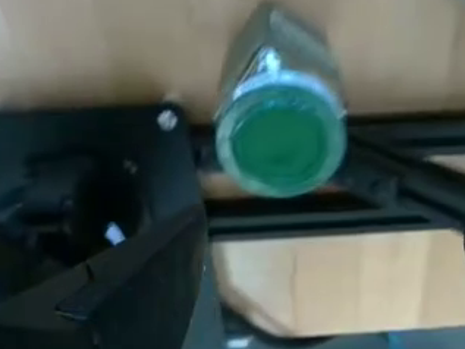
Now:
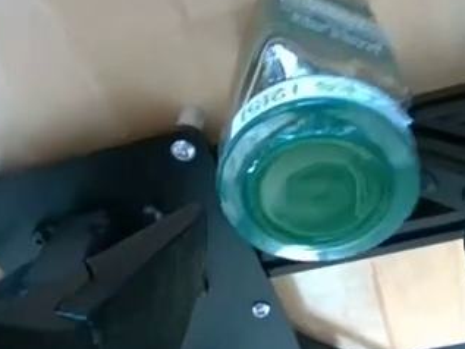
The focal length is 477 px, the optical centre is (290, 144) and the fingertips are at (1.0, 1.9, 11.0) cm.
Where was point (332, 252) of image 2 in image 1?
[280, 191]
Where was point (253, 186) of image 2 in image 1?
[239, 138]
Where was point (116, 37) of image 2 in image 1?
[132, 23]
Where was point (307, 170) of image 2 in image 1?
[275, 134]
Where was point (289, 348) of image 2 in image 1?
[212, 315]
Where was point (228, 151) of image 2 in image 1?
[226, 111]
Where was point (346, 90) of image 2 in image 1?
[309, 87]
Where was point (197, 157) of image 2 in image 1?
[177, 128]
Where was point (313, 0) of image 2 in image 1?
[292, 26]
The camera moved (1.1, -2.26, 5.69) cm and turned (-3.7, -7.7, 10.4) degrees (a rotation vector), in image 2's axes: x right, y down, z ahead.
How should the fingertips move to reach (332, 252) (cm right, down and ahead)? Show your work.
Same point in image 1: (280, 191)
Lens distortion: small
With the camera's turn undone = (280, 191) rotated by (3.7, 7.7, -10.4) degrees = (350, 156)
Parallax in y = 156 - 252 = -96 px
Pixels from centre = 156 - 144 = 12 px
Depth = (focal length · move down - pixels from centre · move ahead) / parallax = (477 · (-2.26) - 12 · 5.69) / (-96) = (-1078.02 - 68.28) / (-96) = -1146.3 / (-96) = 11.9 cm
Right of the camera = (x - centre x) · depth / focal length = (332 - 290) · 11.9 / 477 = 1.0 cm
Down from the camera = (y - centre y) · depth / focal length = (252 - 144) · 11.9 / 477 = 2.7 cm
Offset = (right, down, depth) - fingertips = (1.0, 2.7, 11.9) - (1.0, 1.9, 11.0) = (0.0, 0.8, 0.9) cm
If I closed now, would that point be between the fingertips? maybe
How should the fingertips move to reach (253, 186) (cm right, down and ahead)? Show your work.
Same point in image 1: (239, 138)
Lens distortion: small
With the camera's turn undone = (239, 138) rotated by (3.7, 7.7, -10.4) degrees = (300, 111)
Parallax in y = 111 - 186 = -75 px
Pixels from centre = 111 - 144 = -33 px
Depth = (focal length · move down - pixels from centre · move ahead) / parallax = (477 · (-2.26) - (-33) · 5.69) / (-75) = (-1078.02 - (-187.77)) / (-75) = -890.25 / (-75) = 11.9 cm
Right of the camera = (x - centre x) · depth / focal length = (253 - 290) · 11.9 / 477 = -0.9 cm
Down from the camera = (y - centre y) · depth / focal length = (186 - 144) · 11.9 / 477 = 1.0 cm
Offset = (right, down, depth) - fingertips = (-0.9, 1.0, 11.9) - (1.0, 1.9, 11.0) = (-1.9, -0.9, 0.9) cm
If I closed now, would that point be between the fingertips? maybe
